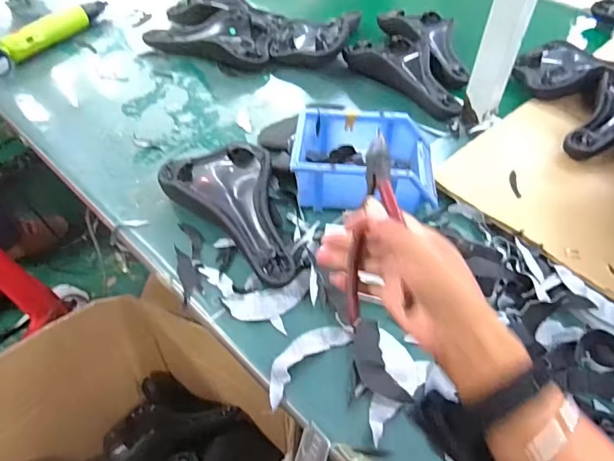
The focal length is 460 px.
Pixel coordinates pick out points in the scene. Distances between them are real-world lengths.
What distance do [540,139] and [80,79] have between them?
752 millimetres

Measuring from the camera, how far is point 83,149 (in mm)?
676

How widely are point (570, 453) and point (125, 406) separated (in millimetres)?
838

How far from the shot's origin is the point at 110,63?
0.840 metres

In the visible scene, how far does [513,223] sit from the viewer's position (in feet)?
1.871

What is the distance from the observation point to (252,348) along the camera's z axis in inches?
19.36

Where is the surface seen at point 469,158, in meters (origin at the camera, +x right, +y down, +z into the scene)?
(0.230, -0.102, 0.656)

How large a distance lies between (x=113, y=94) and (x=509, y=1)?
2.011 feet

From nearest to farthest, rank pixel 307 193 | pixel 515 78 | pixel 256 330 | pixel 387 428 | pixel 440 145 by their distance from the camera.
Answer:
pixel 387 428
pixel 256 330
pixel 307 193
pixel 440 145
pixel 515 78

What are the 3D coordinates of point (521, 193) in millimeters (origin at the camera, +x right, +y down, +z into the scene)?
(278, -48, 600)

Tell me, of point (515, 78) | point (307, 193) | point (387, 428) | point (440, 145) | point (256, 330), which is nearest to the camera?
point (387, 428)

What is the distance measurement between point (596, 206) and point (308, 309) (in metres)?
0.396

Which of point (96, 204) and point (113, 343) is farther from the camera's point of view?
point (113, 343)

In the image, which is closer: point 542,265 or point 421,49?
point 542,265

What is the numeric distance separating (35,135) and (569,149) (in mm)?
772

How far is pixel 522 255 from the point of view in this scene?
53.0 centimetres

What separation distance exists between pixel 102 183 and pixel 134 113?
15.6 cm

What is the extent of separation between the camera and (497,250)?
540mm

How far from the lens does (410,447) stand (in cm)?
40.7

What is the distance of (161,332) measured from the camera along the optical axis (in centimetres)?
84.5

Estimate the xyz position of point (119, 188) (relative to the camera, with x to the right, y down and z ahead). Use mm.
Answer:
(-257, -57, 637)

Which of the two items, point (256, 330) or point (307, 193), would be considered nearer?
point (256, 330)

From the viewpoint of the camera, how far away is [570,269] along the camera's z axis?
52.8 cm
